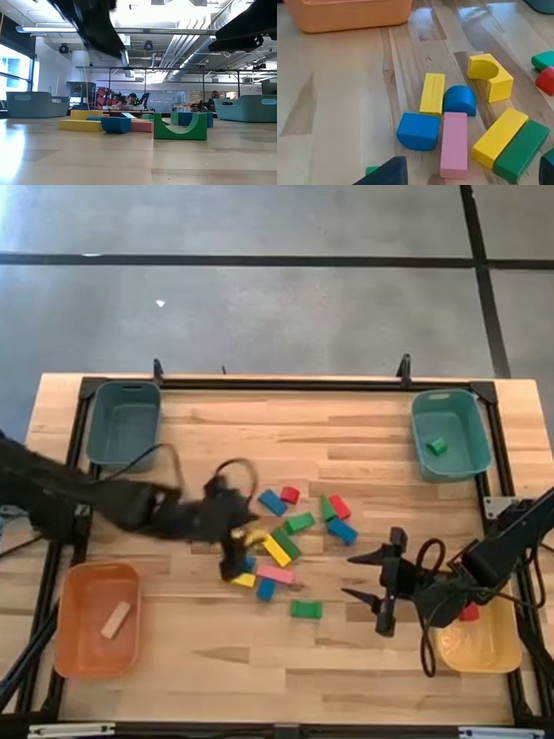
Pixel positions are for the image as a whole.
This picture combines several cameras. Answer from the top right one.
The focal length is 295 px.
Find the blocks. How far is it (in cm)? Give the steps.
Location: (462, 139)
Edge pixels: (441, 145), (467, 145)
Size in the image = 467 − 441 = 26 px
Actual size ≈ 2.5 cm
Depth = focal length × actual size / size in the image = 295 × 2.5 / 26 = 28.4 cm
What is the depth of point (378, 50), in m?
0.430
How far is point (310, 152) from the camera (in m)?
0.286
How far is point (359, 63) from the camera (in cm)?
40.3
